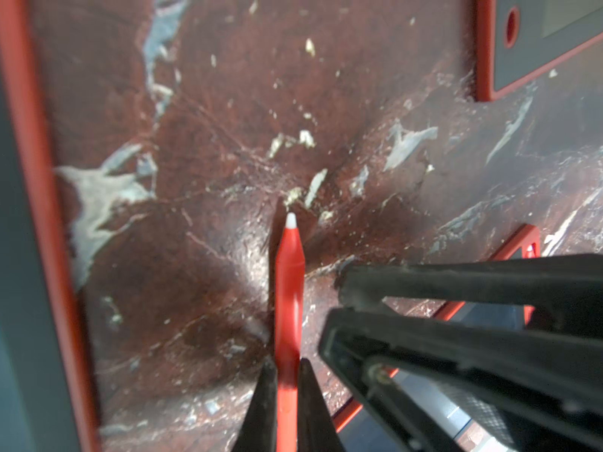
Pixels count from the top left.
**Camera-to-red stylus at 289,289 range?
A) 12.9 cm B) 5.2 cm C) 8.2 cm D) 20.3 cm**
C

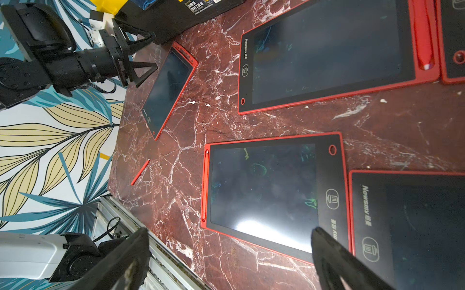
**Camera-to-writing tablet at 167,92 range?
A) 22.7 cm B) 43.5 cm C) 11.9 cm D) 6.2 cm**
B

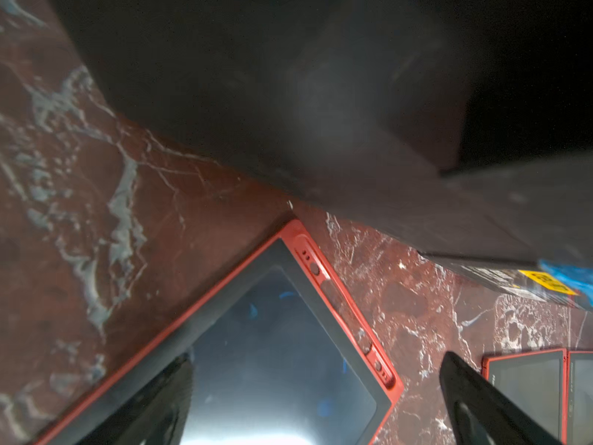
**Camera-to-writing tablet at 269,366 range?
A) 4.0 cm B) 5.9 cm C) 13.2 cm D) 8.8 cm**
C

